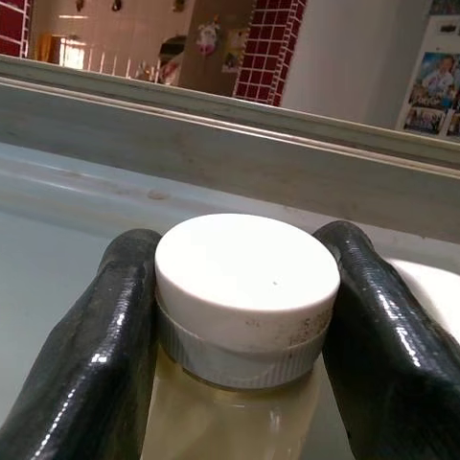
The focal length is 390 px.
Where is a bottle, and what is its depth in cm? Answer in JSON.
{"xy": [247, 283], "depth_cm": 7.0}
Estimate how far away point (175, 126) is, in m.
0.142
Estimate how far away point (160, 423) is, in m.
0.082
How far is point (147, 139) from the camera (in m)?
0.146
